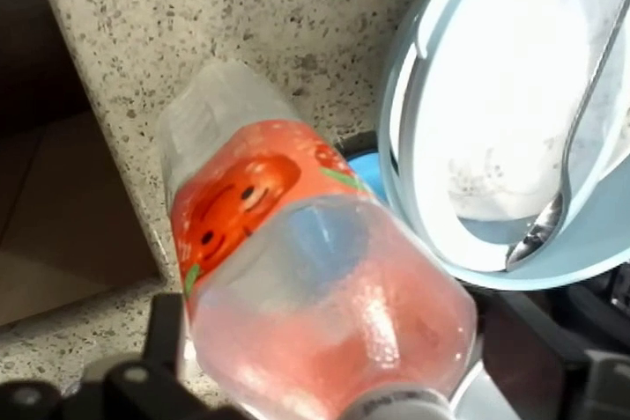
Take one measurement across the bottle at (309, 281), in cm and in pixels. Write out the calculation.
Actual span ≈ 7.5 cm
Opposite edges: (209, 374), (387, 210)
Span in pixels = √((387 − 209)² + (374 − 210)²) = 242 px
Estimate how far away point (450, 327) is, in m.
0.186
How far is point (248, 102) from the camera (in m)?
0.302
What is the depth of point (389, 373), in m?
0.176
